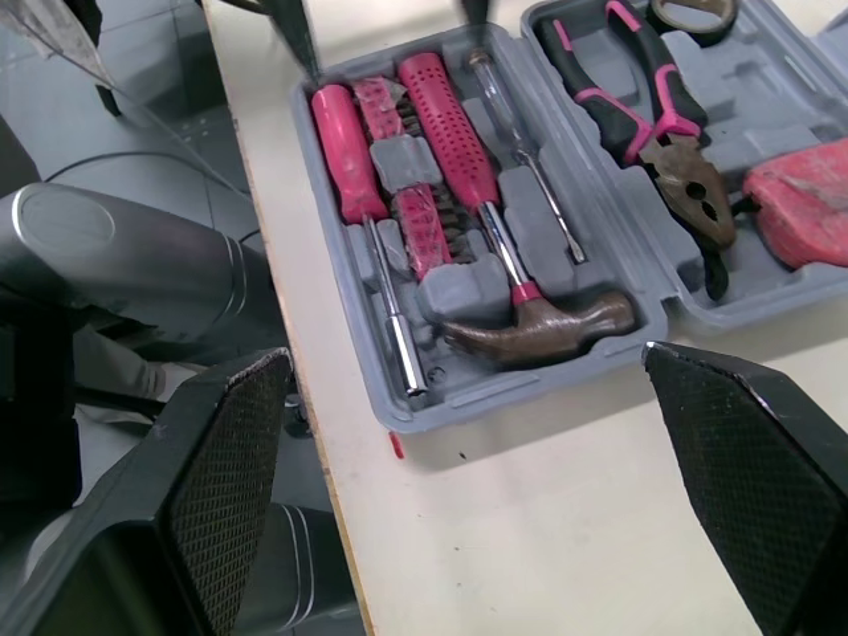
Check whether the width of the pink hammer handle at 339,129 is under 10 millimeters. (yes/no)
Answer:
no
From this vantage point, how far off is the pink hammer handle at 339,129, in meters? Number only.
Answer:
0.259
